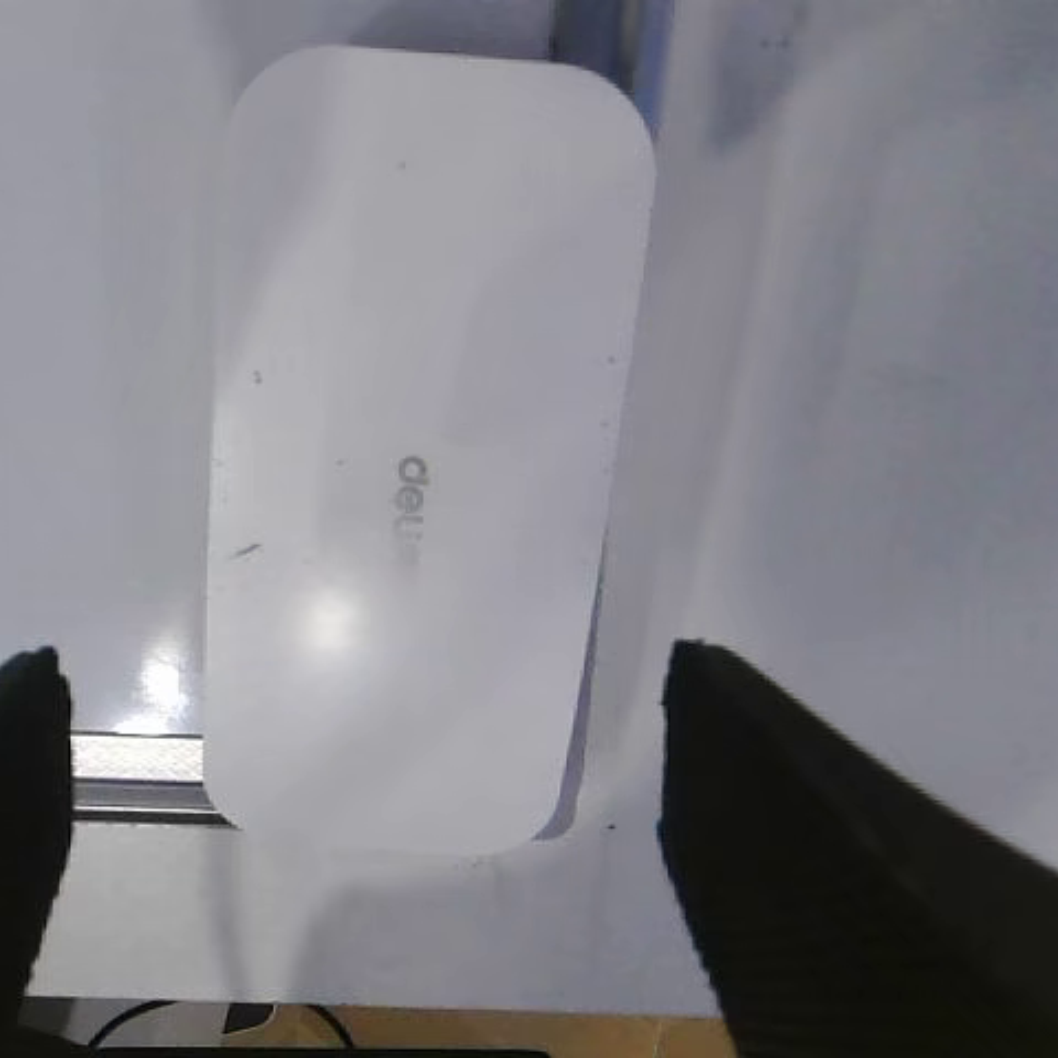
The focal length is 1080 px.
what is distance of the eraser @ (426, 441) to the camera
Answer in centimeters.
16.3 cm
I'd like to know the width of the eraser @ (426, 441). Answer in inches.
2.4 in
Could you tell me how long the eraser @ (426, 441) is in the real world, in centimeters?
13.3 cm
